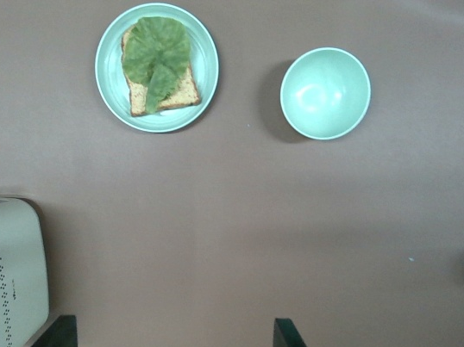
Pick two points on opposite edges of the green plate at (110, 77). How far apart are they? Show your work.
Physical size ≈ 20.0 cm
Edge pixels: (95, 68), (218, 68)
Apparent size = 218 - 95 = 123 px
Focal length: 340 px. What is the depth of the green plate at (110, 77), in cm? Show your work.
Distance from the camera = focal length × physical size / apparent size = 340 × 20.0 / 123 = 55.3 cm
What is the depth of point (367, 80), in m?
0.50
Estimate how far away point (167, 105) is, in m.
0.55
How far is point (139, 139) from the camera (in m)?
0.58
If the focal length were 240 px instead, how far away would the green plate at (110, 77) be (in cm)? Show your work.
Distance from the camera = focal length × physical size / apparent size = 240 × 20.0 / 123 = 39.0 cm
